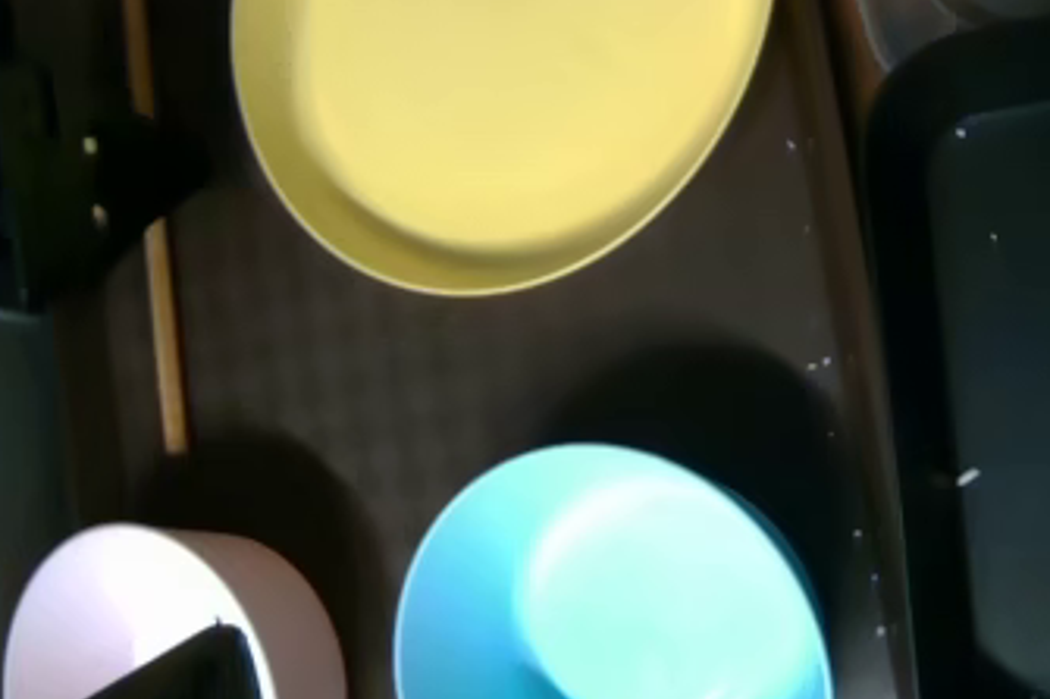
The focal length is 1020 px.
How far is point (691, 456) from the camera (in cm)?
29.3
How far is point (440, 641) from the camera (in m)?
0.28
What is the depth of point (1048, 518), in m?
0.26
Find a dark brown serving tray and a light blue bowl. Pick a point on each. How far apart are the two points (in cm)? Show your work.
Dark brown serving tray: pixel (687, 352), depth ≈ 29.4 cm
Light blue bowl: pixel (609, 634), depth ≈ 29.6 cm
Difference in the image plane ≈ 8.5 cm
Depth difference = 29.6 − 29.4 = 0.2 cm
Total distance = √(difference in the image plane² + depth difference²) = √(8.5² + 0.2²) = 8.5 cm
